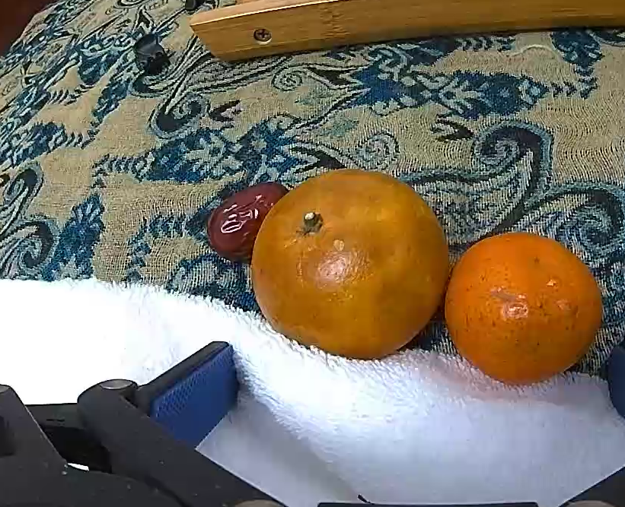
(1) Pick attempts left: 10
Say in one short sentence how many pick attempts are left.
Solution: There are 10 pick attempts left.
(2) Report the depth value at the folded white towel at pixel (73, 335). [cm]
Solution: 17.2 cm
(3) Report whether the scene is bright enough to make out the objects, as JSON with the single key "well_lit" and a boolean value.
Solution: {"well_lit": true}
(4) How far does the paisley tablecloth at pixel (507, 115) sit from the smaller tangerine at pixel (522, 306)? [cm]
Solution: 9.8 cm
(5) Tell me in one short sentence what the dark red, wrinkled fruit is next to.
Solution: It is next to the larger orange citrus fruit.
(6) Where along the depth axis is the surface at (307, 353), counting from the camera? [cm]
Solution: 14.4 cm
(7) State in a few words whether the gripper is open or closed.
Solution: Open
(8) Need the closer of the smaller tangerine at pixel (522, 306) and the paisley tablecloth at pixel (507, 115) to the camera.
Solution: the smaller tangerine
